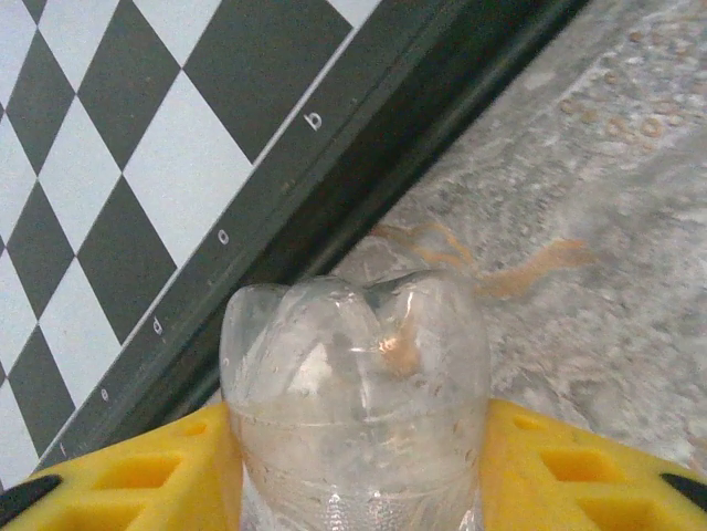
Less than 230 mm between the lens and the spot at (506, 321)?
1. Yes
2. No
1
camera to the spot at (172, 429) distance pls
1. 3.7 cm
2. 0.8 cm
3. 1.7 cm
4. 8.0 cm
4
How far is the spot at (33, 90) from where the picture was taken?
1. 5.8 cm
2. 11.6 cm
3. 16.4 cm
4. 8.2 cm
3
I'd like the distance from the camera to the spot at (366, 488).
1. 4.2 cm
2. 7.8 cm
2
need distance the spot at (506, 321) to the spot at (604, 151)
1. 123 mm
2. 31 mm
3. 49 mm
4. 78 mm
3
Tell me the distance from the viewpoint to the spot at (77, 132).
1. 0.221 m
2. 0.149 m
2
